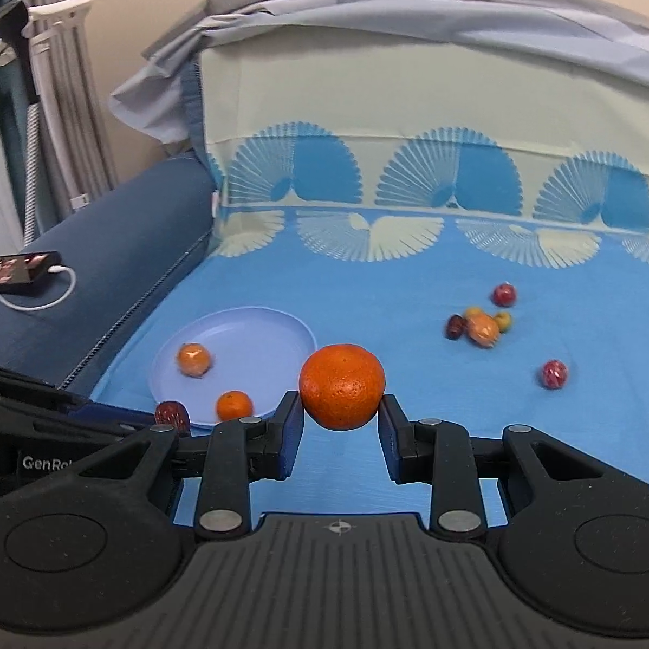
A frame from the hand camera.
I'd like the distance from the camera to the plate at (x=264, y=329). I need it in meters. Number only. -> 0.519
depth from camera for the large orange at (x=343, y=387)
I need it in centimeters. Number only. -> 13.5
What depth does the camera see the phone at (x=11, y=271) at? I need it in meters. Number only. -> 0.377
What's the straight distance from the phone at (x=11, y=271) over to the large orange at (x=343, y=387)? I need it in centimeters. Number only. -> 48.0
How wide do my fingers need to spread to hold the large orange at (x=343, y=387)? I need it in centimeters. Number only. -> 3.1
